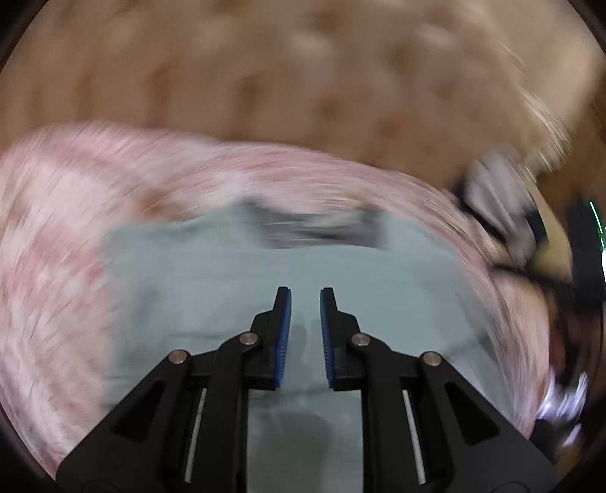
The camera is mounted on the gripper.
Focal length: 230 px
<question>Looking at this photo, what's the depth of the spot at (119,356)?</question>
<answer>roughly 10 cm</answer>
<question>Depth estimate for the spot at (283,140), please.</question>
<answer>roughly 41 cm</answer>
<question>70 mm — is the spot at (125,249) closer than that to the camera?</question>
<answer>no</answer>
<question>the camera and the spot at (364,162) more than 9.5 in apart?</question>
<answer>yes</answer>
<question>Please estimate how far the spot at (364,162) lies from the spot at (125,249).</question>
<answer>roughly 49 cm</answer>
